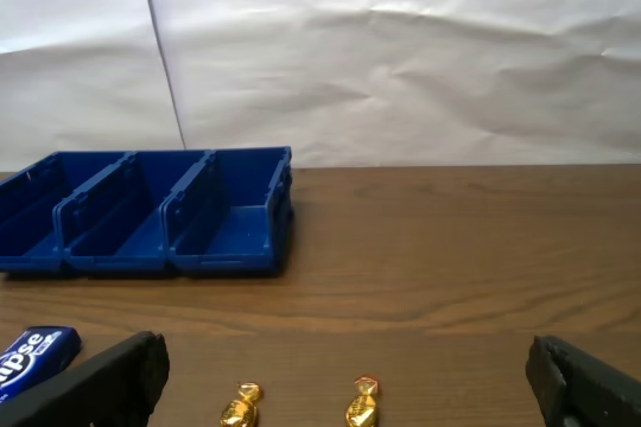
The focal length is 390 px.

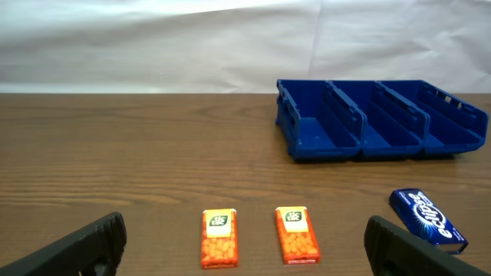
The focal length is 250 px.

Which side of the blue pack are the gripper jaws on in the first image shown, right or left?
right
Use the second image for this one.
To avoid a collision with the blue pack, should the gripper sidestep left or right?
left
